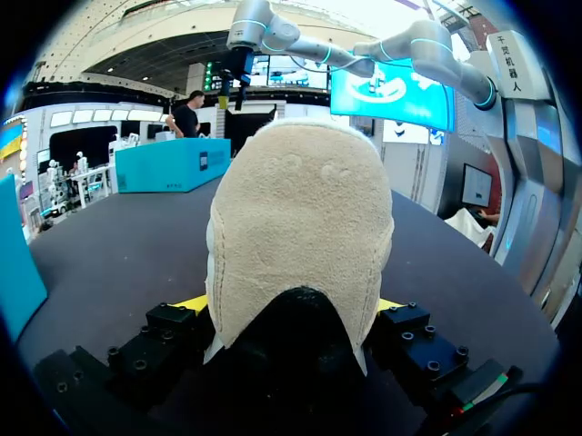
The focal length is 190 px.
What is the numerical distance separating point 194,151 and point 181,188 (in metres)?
0.10

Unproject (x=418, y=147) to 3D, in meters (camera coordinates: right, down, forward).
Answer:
(2.558, -1.484, 2.965)

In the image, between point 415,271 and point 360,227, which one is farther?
point 415,271

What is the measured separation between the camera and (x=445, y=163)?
4.346ft

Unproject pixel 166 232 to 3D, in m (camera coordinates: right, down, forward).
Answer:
(-0.177, 0.014, 0.238)

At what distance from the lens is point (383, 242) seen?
6.5cm

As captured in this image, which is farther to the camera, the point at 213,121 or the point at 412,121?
the point at 213,121

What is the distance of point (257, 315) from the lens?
60 mm

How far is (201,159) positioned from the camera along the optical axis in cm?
49.2

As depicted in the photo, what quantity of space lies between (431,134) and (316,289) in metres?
3.74

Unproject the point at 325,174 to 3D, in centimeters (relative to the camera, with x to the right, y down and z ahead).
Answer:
(1.2, -1.6, 6.4)

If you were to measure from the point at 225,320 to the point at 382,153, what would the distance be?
5.25 m

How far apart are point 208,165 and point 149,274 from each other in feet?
1.53

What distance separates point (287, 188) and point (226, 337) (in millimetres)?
61

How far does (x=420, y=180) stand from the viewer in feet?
9.98

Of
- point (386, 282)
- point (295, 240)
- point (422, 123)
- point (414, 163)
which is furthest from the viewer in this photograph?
point (414, 163)

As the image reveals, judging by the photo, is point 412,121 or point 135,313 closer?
point 135,313

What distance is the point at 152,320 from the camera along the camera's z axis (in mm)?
58

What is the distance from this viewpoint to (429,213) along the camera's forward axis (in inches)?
15.92

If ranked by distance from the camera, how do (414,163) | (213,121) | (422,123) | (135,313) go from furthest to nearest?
(213,121)
(414,163)
(422,123)
(135,313)

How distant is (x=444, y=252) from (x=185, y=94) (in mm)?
8272

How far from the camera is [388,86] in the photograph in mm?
1069

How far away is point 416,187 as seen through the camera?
3.21 m
